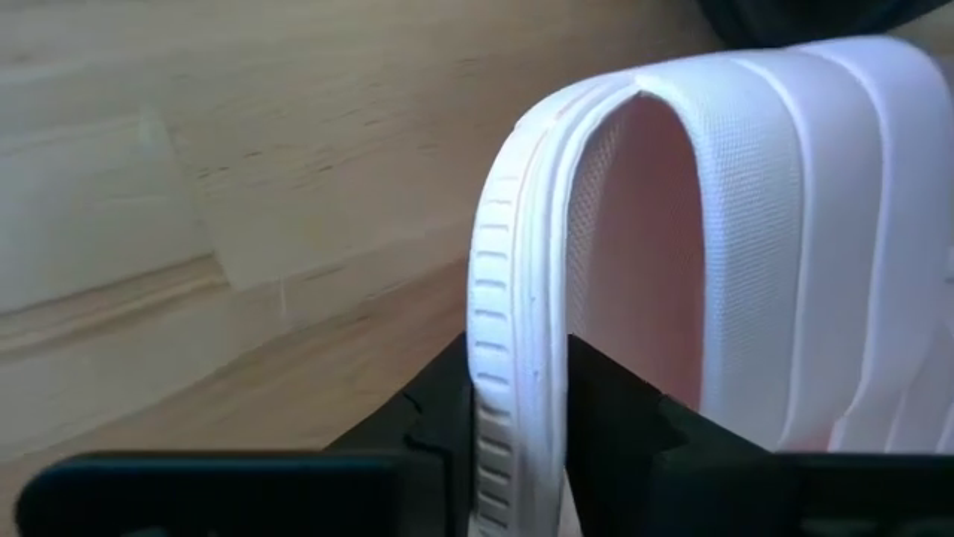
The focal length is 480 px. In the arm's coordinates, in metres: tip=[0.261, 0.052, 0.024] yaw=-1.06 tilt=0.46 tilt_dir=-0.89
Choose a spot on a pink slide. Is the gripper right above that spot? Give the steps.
Pink slide: at (713, 225)
Spot straight below the gripper: (456, 304)
Error right in the image ≈ 0.044 m
Error up in the image ≈ 0.028 m
Image right, in the arm's axes = (cos(yaw), sin(yaw)) = (cos(-1.06), sin(-1.06)) = (0.489, -0.872)
Image up, in the arm's axes = (-sin(yaw), cos(yaw)) = (0.872, 0.489)
Move = error right * image right + error up * image up = 0.044 * (0.489, -0.872) + 0.028 * (0.872, 0.489) = (0.046, -0.025) m
Target = tip + move = (0.261, 0.052) + (0.046, -0.025) = (0.307, 0.027) m
Distance to move = sqrt(0.046^2 + (-0.025)^2) = 0.052 m
Lined up (within 0.02 m)? 0.052 >= 0.02, so no
